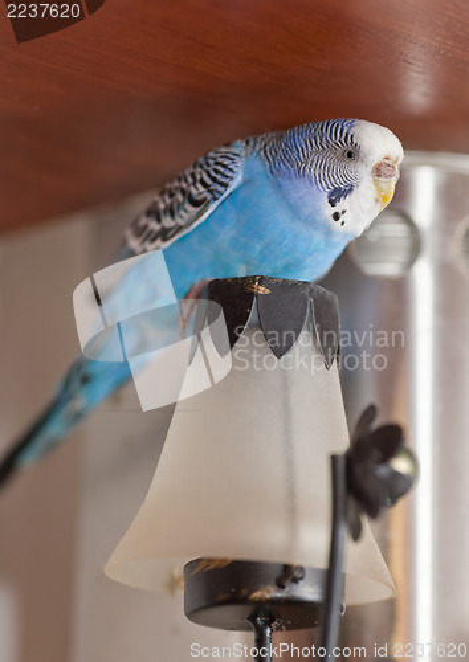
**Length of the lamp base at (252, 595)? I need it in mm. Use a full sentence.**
The overall length of the lamp base at (252, 595) works out to 51 mm.

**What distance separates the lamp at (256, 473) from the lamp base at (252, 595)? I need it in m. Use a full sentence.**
The 3D distance between the lamp at (256, 473) and the lamp base at (252, 595) comes to 0.045 m.

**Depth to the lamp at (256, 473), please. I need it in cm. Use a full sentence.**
From the lens, the lamp at (256, 473) is about 51.1 cm away.

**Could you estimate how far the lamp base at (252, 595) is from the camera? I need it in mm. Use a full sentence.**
Seen from the camera, the lamp base at (252, 595) lies at a depth of 508 mm.

